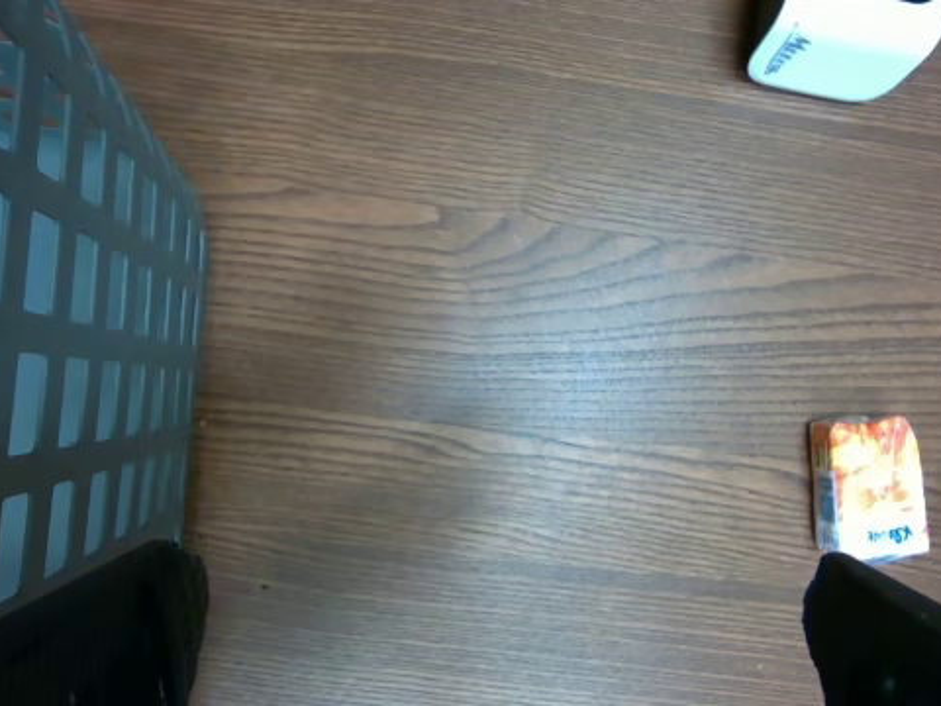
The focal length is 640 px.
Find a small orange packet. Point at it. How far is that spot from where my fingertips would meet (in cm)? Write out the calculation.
Where the fingertips would meet: at (493, 580), depth ≈ 9.5 cm
Small orange packet: at (865, 453), depth ≈ 35.0 cm
Ahead = object depth − fingertip depth = 35.0 − 9.5 = 25.5 cm
Right of the fingertips ≈ 20.3 cm
Down from the fingertips ≈ 2.1 cm
Distance = √(ahead² + right² + down²) = √(25.5² + 20.3² + 2.1²) = 32.7 cm
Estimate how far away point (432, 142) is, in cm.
36.7
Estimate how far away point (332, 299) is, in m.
0.356
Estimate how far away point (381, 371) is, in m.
0.356
